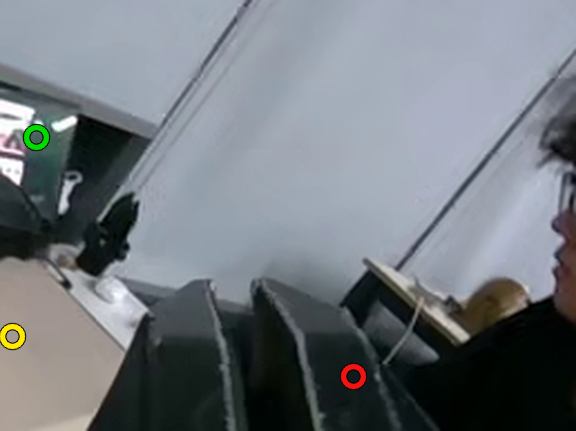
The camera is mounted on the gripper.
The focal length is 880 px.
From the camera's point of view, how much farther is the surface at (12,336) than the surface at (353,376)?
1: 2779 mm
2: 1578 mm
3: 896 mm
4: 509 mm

4: 509 mm

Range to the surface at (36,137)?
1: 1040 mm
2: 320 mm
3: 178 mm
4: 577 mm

1: 1040 mm

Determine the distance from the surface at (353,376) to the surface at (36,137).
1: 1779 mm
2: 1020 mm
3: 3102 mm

2: 1020 mm

